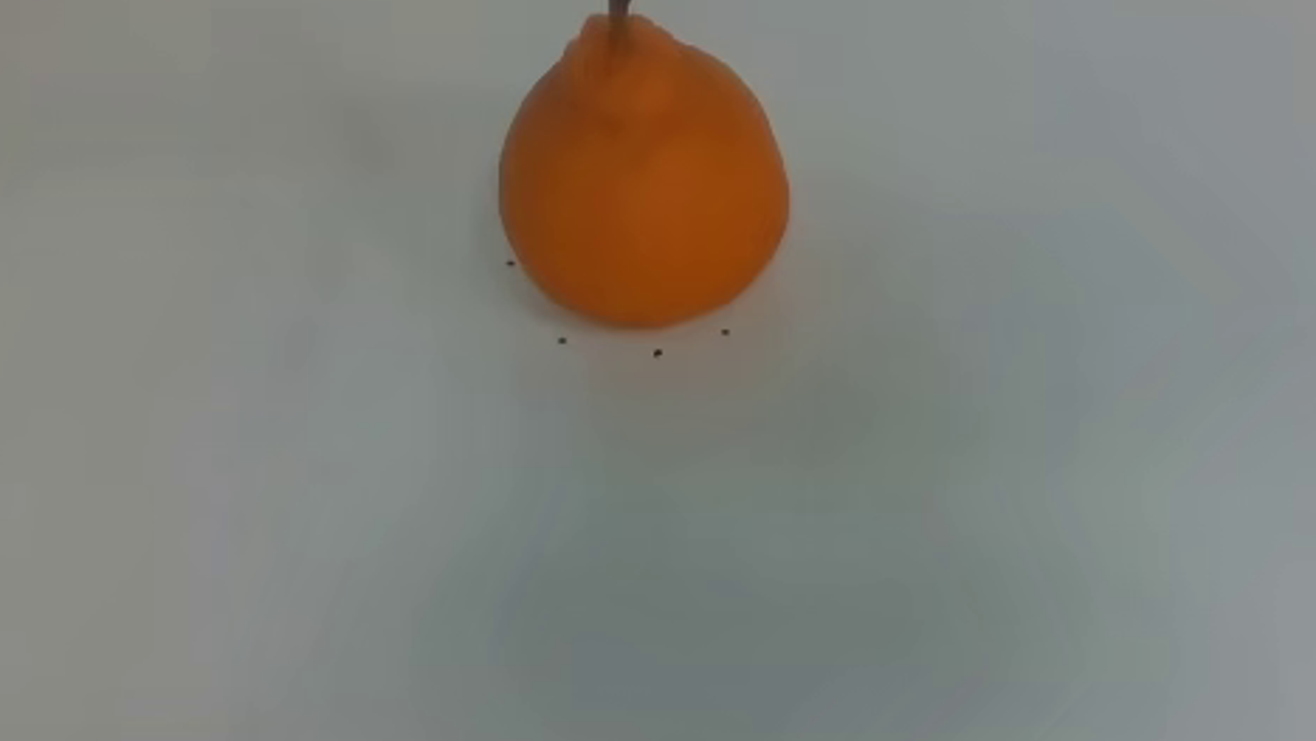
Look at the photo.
* **the orange at <643, 178> width estimate (cm):** 8.2
* **sensor-to-orange at <643, 178> distance (cm):** 46.1
